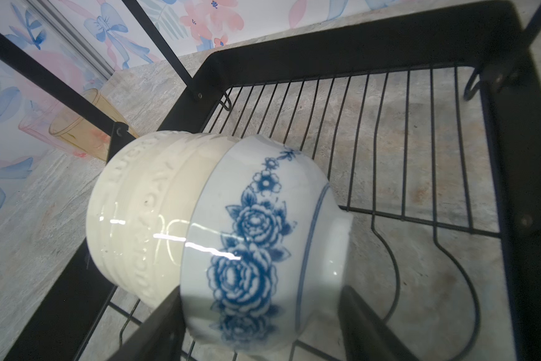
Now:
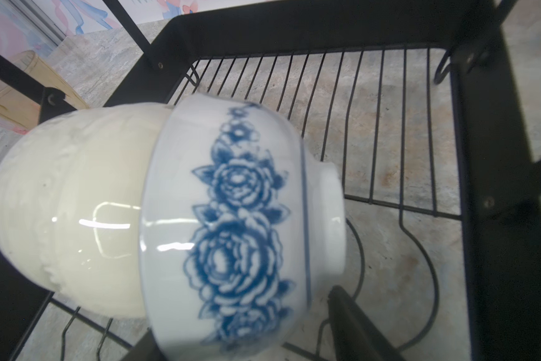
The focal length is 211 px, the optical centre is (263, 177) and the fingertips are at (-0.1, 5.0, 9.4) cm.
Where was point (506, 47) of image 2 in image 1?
[535, 68]
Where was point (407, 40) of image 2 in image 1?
[433, 60]
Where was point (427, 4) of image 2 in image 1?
[451, 27]
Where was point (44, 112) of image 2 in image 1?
[114, 143]
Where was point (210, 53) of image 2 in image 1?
[242, 81]
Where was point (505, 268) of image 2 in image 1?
out of view
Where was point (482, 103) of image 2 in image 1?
[516, 121]
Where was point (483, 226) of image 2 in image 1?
[523, 244]
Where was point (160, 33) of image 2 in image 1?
[199, 67]
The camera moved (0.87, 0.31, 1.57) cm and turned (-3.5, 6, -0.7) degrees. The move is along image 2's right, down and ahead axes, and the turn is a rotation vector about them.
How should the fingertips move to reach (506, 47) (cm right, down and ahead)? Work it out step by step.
In image 1: (535, 68)
Lens distortion: small
Corrected for the turn = (535, 68) rotated by (3.5, -6, 0.7) degrees = (491, 68)
Parallax in y = 68 - 47 = 21 px
Pixels from centre = 68 - 177 = -109 px
Depth = (focal length * move down - pixels from centre * move ahead) / parallax = (211 * 0.31 - (-109) * 1.57) / 21 = (65.41 - (-171.13)) / 21 = 236.54 / 21 = 11.3 cm
Right of the camera: about 13.1 cm
Down from the camera: about -6.6 cm
Offset = (right, down, depth) - fingertips = (13.1, -6.6, 11.3) - (-0.1, 5.0, 9.4) = (13.2, -11.6, 1.9) cm
Is that point where the fingertips would close? no
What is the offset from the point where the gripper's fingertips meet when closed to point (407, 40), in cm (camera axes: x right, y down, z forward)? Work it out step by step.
In image 1: (433, 60)
Lens distortion: small
Corrected for the turn = (433, 60) rotated by (3.5, -6, 0.7) degrees = (406, 54)
Parallax in y = 54 - 40 = 14 px
Pixels from centre = 54 - 177 = -123 px
Depth = (focal length * move down - pixels from centre * move ahead) / parallax = (211 * 0.31 - (-123) * 1.57) / 14 = (65.41 - (-193.11)) / 14 = 258.52 / 14 = 18.5 cm
Right of the camera: about 12.8 cm
Down from the camera: about -11.4 cm
Offset = (right, down, depth) - fingertips = (12.8, -11.4, 18.5) - (-0.1, 5.0, 9.4) = (12.9, -16.4, 9.1) cm
Is that point where the fingertips would close? no
